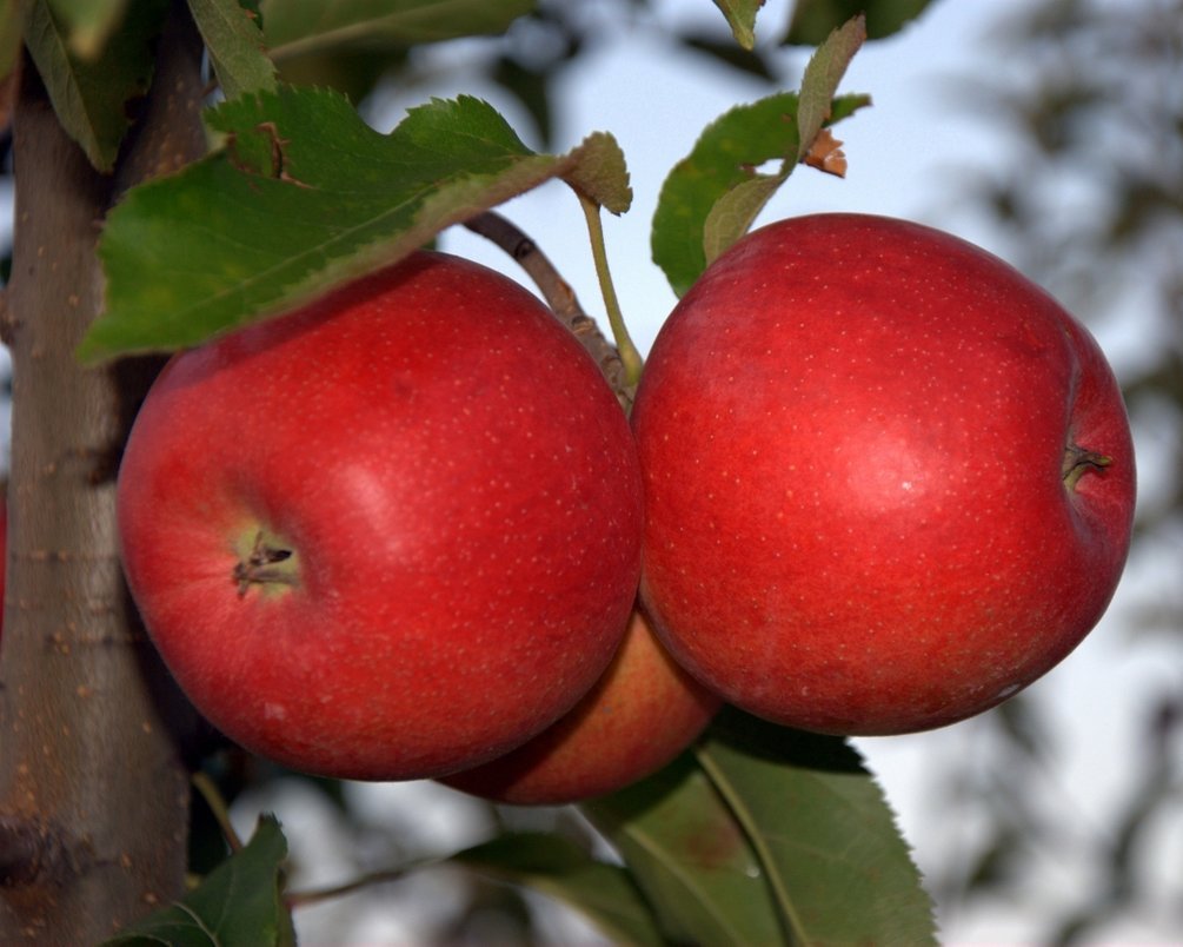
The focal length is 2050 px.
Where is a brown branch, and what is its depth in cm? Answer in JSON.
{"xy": [553, 296], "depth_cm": 34.6}
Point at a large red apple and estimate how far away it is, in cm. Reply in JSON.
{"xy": [385, 523], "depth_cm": 27.8}
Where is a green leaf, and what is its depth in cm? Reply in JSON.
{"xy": [306, 209], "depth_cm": 27.3}
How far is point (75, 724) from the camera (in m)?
0.333
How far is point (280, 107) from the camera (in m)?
0.284
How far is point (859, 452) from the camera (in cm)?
29.1
